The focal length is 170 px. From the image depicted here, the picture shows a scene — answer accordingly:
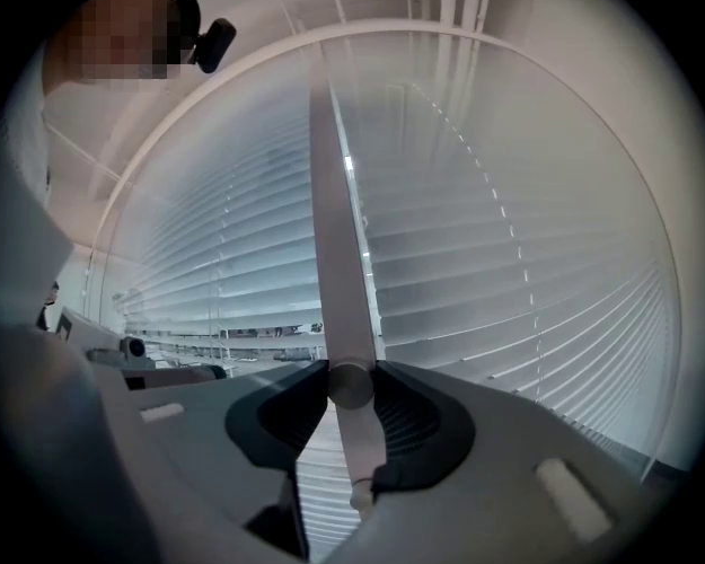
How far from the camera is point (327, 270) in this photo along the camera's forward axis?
10.5cm

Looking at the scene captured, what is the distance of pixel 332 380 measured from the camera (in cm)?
9.0

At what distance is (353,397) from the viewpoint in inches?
3.49

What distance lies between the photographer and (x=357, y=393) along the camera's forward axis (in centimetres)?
8.9
